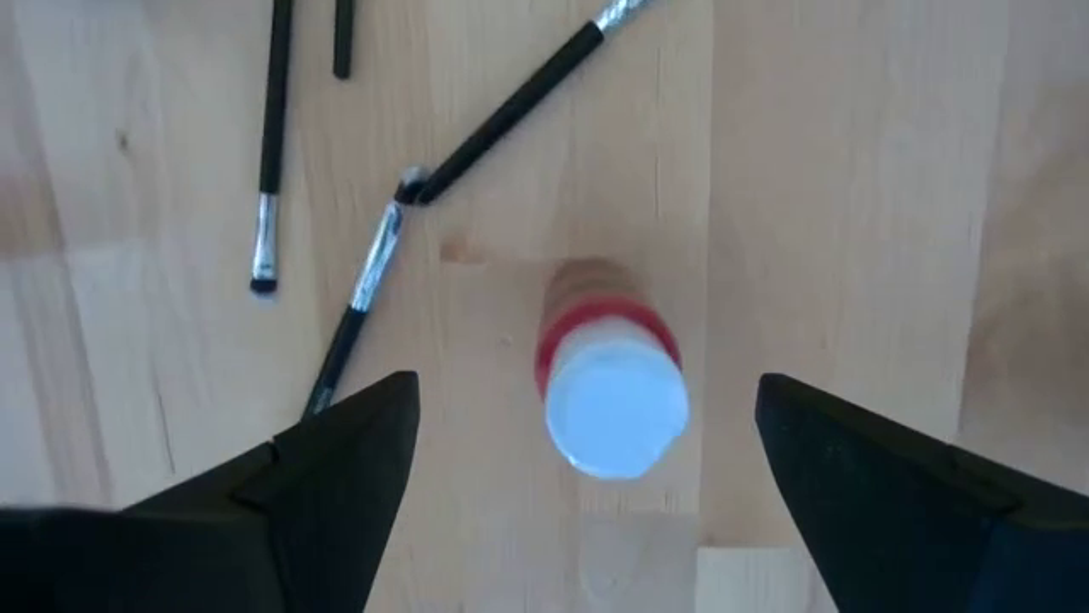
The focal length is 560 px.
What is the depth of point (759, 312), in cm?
19.7
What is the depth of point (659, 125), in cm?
18.5
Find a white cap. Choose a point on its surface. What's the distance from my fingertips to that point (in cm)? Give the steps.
Where the fingertips would meet: at (596, 397), depth ≈ 10.9 cm
White cap: at (618, 392), depth ≈ 10.1 cm
Ahead = object depth - fingertip depth = 10.1 - 10.9 = -0.8 cm
Right of the fingertips ≈ 0.3 cm
Down from the fingertips ≈ -0.2 cm
Straight-line distance = sqrt(ahead^2 + right^2 + down^2) = sqrt((-0.8)^2 + 0.3^2 + (-0.2)^2) = 0.9 cm
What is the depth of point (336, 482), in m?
0.07
